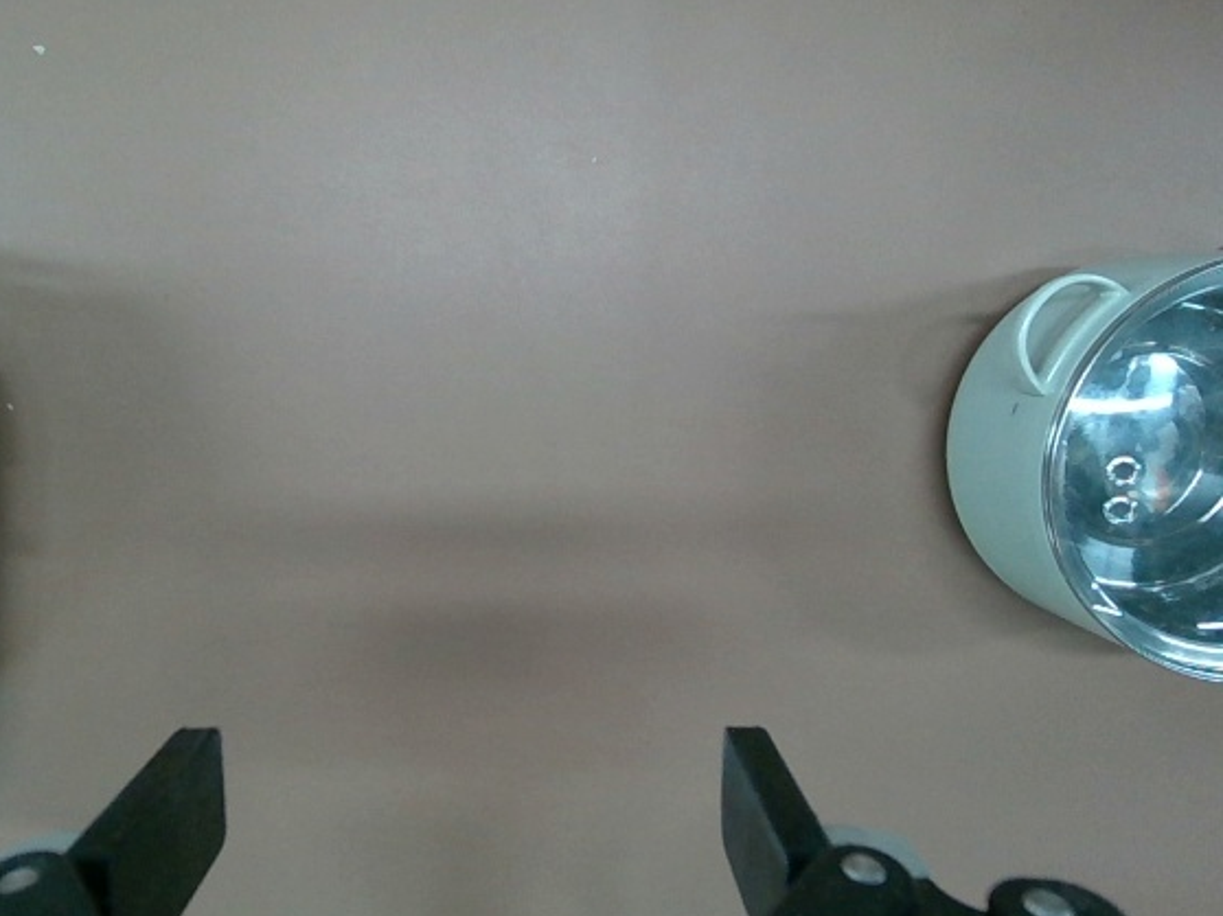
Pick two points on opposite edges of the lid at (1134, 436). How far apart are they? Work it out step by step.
True span ≈ 19.3 cm
Edge pixels: (1134, 305), (1134, 647)
Apparent span = 647 - 305 = 342 px
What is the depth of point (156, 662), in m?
0.617
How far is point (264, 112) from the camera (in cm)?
57.3
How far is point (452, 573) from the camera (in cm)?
60.6
